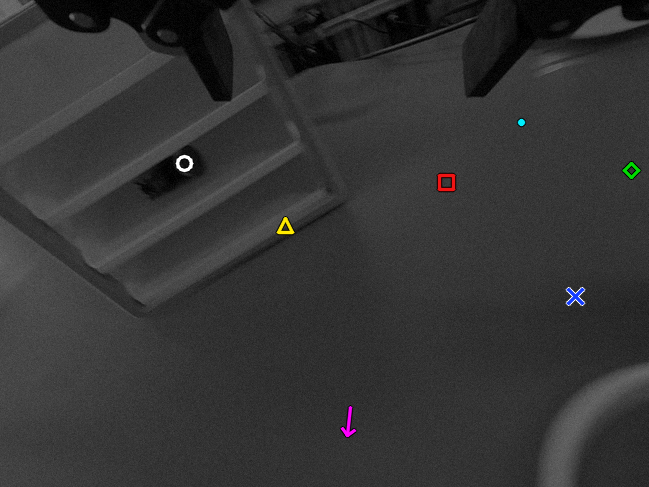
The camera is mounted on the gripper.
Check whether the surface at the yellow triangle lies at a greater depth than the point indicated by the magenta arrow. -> yes
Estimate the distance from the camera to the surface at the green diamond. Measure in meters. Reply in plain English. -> Roughly 0.319m.
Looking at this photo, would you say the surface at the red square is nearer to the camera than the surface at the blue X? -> no
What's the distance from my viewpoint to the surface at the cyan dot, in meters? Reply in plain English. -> I'd say 0.419m.
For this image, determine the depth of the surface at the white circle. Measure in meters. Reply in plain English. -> Roughly 0.445m from the viewpoint.
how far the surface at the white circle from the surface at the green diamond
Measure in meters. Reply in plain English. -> Roughly 0.430m.
